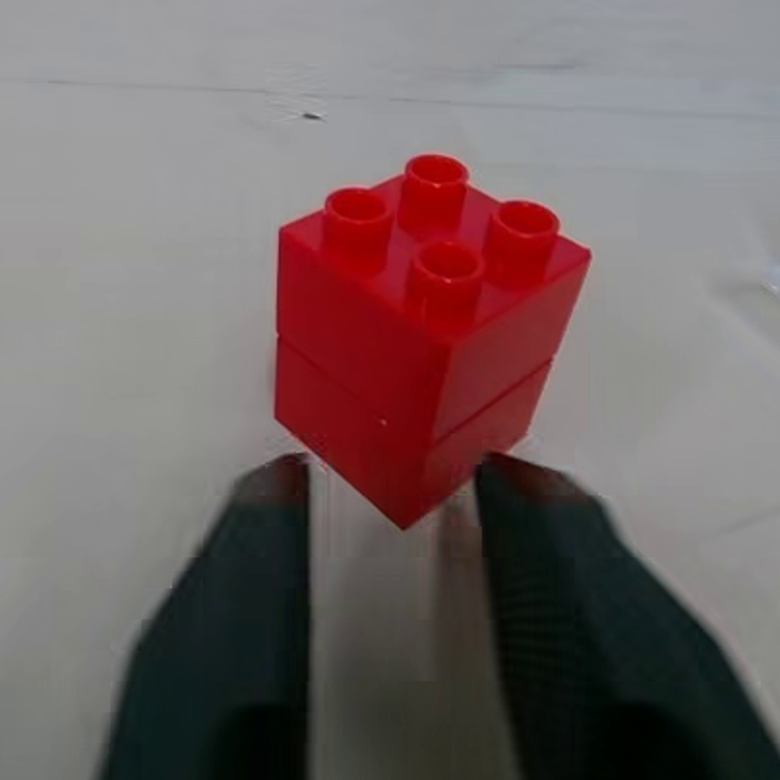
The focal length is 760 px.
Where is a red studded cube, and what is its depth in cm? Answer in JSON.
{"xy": [428, 291], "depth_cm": 8.1}
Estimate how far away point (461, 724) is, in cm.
8.3
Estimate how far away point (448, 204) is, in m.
0.093
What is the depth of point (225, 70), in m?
0.202
